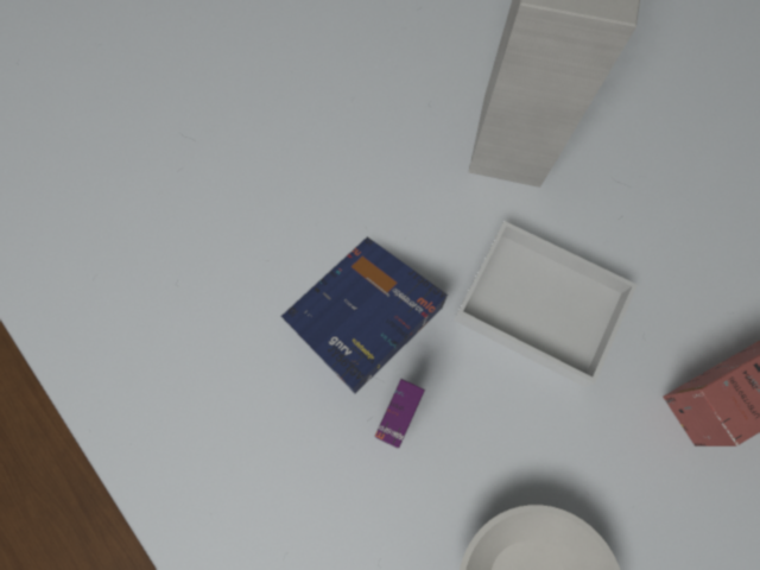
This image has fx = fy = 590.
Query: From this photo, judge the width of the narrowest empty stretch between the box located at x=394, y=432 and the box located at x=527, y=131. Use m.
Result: 0.172 m.
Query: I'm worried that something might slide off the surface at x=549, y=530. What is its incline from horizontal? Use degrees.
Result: 56 deg.
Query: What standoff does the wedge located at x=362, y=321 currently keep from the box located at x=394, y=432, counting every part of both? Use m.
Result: 0.018 m.
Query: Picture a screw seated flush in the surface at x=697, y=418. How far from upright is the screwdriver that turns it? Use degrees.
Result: 90 deg.
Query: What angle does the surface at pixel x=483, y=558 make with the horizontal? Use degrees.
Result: 56 deg.
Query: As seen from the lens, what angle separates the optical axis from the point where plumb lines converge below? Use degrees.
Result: 16 deg.
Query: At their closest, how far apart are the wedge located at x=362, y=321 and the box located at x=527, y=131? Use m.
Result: 0.090 m.
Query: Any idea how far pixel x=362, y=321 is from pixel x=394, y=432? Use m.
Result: 0.089 m.
